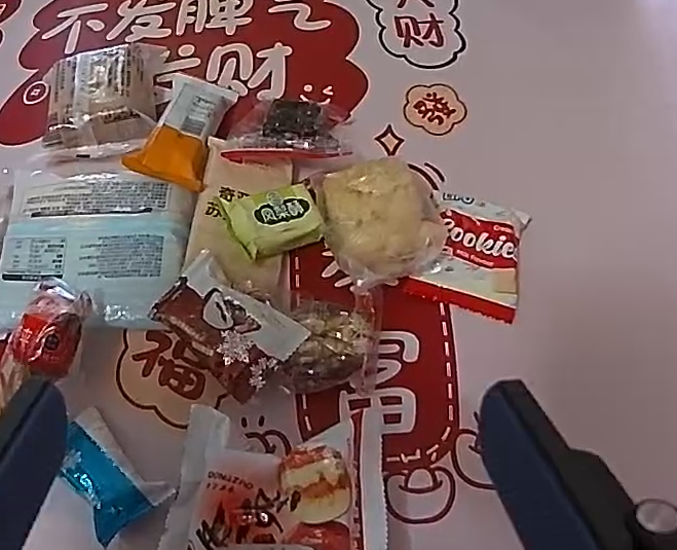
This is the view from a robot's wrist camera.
* **the white-and-red pastry bag near (276, 513)–pixel (204, 259) distance (millimeters):** 160
* **the cookie pack near (477, 251) distance to camera (millimeters):** 392
* **viewer distance to the large pale blue pack near (91, 246) (millimeters):** 379
* **the large pale blue pack near (91, 246) → the cookie pack near (477, 251) length (millimeters):** 245
* **the blue wrapper near (102, 482) z-depth (millimeters):** 302
* **the blue wrapper near (102, 482) / pixel (7, 176) distance (millimeters):** 278
* **pixel (544, 185) or pixel (272, 530) nearer camera:** pixel (272, 530)
